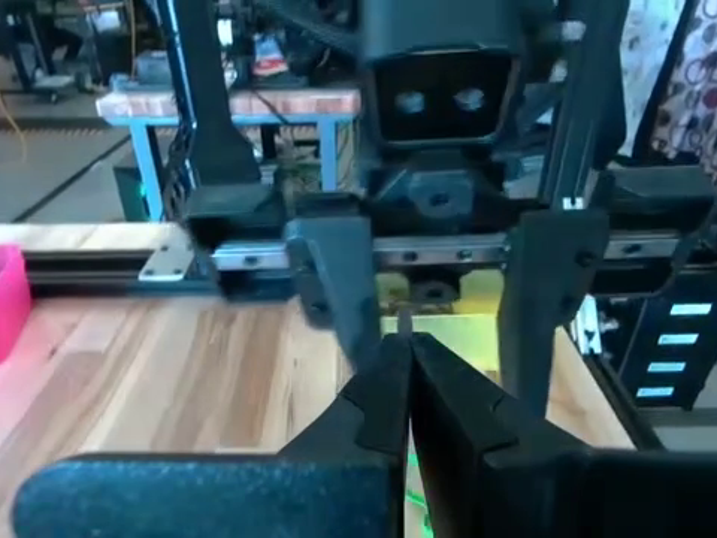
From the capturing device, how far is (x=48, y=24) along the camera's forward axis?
192.54 inches

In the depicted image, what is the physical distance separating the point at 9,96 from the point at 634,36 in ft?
18.81

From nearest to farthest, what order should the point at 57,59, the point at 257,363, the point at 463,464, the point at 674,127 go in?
1. the point at 463,464
2. the point at 257,363
3. the point at 674,127
4. the point at 57,59

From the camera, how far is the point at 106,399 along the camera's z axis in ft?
1.33

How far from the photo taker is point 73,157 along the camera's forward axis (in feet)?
11.64

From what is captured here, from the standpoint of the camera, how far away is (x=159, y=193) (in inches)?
62.06

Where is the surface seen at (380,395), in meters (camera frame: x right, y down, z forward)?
(0.003, 0.019, 0.073)

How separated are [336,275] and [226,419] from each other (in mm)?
276

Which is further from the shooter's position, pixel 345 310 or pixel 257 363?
pixel 257 363

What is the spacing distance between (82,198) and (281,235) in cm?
323.9

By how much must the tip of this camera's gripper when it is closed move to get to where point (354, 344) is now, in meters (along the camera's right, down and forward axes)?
(-0.013, 0.003, 0.039)

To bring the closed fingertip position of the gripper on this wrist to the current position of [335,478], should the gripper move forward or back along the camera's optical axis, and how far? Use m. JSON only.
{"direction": "back", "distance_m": 0.075}

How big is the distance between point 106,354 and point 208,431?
0.15 metres

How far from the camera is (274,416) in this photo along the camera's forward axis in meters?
0.39

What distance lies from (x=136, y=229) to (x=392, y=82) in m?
0.61

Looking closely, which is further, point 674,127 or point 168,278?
point 674,127

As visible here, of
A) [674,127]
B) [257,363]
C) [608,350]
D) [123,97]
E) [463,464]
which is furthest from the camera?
[674,127]

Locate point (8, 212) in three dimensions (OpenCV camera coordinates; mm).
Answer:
(-1980, -316, 2752)

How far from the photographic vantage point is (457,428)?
67 millimetres

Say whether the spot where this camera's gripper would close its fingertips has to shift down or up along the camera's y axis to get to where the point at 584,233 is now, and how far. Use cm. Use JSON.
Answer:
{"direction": "up", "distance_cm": 3.1}

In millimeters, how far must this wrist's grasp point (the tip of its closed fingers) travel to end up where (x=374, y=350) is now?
40

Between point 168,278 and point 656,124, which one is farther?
point 656,124

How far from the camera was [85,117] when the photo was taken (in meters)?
4.52

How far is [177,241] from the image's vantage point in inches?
23.38

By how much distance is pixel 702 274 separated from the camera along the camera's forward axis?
20.48 inches

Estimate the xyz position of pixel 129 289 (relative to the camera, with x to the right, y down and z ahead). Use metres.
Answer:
(-0.250, 0.022, 0.530)

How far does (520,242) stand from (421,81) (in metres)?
0.06
